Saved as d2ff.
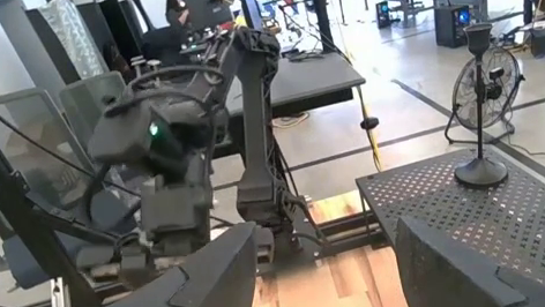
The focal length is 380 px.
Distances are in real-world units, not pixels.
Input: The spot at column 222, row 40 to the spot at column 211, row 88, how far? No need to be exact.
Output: approximately 5 inches
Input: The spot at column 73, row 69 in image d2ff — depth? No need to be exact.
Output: approximately 171 inches
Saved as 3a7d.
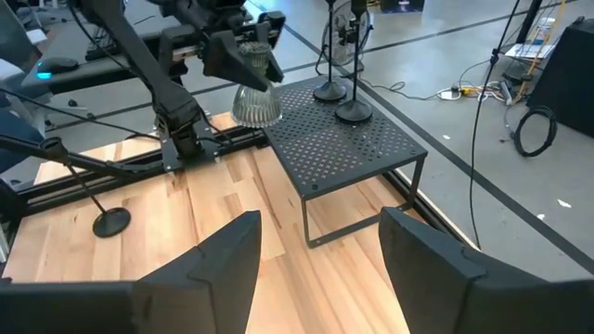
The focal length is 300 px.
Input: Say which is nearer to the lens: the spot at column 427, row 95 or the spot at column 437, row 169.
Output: the spot at column 437, row 169
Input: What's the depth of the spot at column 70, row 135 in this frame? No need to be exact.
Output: approximately 92 inches
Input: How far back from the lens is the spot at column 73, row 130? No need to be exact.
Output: approximately 94 inches
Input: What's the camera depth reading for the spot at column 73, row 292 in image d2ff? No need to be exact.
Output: approximately 25 inches
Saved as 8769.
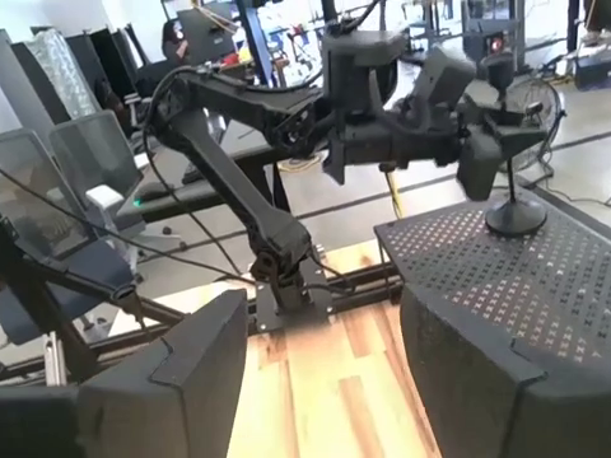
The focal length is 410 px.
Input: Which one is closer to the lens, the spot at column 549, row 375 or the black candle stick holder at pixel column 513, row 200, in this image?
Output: the spot at column 549, row 375
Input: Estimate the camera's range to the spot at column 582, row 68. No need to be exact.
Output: approximately 142 inches
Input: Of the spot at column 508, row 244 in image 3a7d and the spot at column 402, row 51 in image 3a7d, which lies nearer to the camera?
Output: the spot at column 508, row 244 in image 3a7d
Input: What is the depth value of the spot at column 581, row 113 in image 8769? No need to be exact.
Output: approximately 130 inches
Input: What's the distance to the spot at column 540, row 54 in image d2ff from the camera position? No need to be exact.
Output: approximately 141 inches
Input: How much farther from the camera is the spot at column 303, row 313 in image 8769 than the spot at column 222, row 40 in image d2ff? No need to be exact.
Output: 4 inches
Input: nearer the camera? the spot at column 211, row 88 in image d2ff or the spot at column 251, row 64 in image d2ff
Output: the spot at column 211, row 88 in image d2ff
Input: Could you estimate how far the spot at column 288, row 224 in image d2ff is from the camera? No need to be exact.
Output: approximately 25 inches
